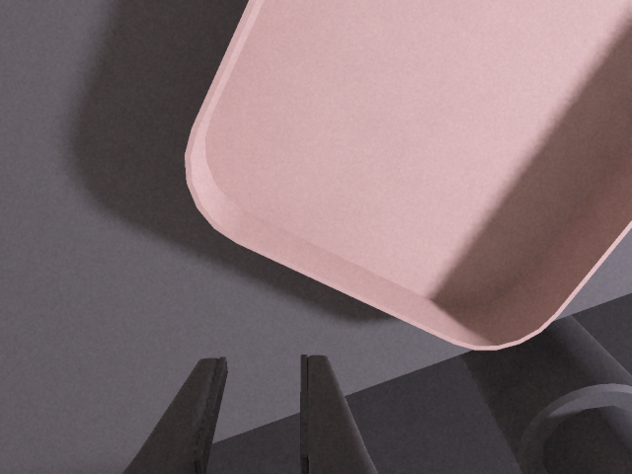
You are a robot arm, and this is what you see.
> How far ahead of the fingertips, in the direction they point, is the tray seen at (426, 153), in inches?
Around 5.7 in forward.
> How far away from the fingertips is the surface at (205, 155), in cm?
The gap is 14.8 cm.
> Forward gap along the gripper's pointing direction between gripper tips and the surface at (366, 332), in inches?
Estimated 5.8 in.
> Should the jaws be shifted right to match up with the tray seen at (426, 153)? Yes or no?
yes
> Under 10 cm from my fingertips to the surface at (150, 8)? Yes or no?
no
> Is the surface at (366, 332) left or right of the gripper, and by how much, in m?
0.044 m right, roughly.
